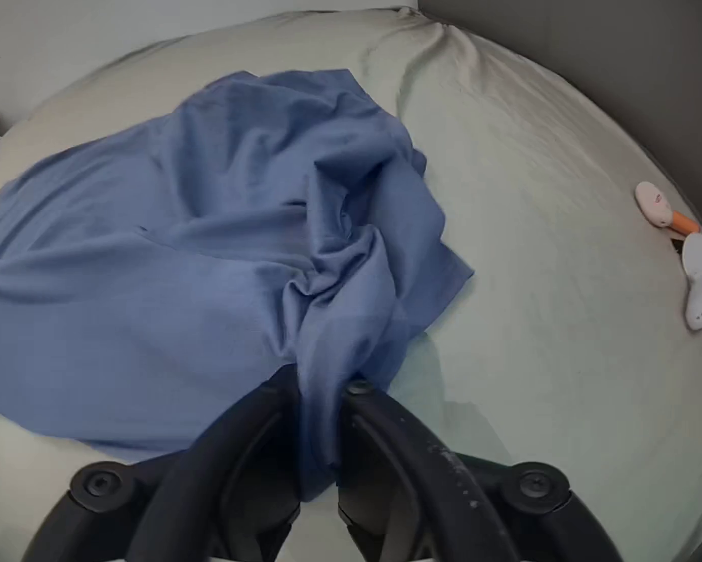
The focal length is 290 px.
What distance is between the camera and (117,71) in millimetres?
545

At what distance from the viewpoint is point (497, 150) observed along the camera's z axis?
0.228 meters

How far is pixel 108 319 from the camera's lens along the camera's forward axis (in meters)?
0.140

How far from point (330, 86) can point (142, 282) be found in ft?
0.808

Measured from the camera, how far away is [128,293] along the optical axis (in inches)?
5.85

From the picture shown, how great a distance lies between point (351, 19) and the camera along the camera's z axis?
61.0cm

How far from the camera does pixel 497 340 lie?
0.469 ft

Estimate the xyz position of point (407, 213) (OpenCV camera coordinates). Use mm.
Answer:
(32, -37, 157)

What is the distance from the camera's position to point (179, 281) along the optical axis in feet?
0.497

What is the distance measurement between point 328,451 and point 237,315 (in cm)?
8.1

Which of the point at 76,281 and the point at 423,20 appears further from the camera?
the point at 423,20

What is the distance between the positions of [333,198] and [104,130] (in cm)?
42.2

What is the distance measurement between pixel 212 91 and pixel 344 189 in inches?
6.90

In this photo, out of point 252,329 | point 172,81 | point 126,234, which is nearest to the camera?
point 252,329

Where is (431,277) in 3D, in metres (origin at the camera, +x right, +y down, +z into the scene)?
(0.044, -0.001, 0.152)

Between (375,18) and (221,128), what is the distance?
80.9 cm

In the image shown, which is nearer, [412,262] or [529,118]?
[412,262]

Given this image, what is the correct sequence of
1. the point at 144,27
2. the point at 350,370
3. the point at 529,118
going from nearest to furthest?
the point at 350,370
the point at 529,118
the point at 144,27

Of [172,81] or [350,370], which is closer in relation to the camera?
[350,370]

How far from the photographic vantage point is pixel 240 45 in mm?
476

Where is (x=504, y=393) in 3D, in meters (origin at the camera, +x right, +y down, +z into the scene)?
(0.079, 0.059, 0.129)

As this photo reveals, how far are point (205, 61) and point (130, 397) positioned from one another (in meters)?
0.634

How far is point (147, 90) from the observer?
0.359 meters
